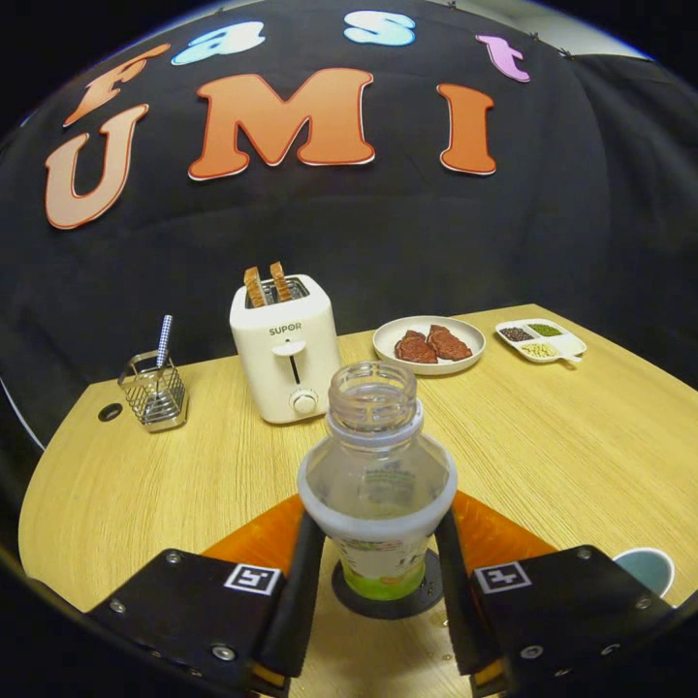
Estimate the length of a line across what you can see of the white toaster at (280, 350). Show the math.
Actual size ≈ 11.6 cm
Opposite edges: (241, 360), (337, 338)
Apparent size = √((337 − 241)² + (360 − 338)²) = 98 px
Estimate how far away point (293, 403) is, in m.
0.376
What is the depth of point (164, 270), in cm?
48.1
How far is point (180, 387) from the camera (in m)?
0.424
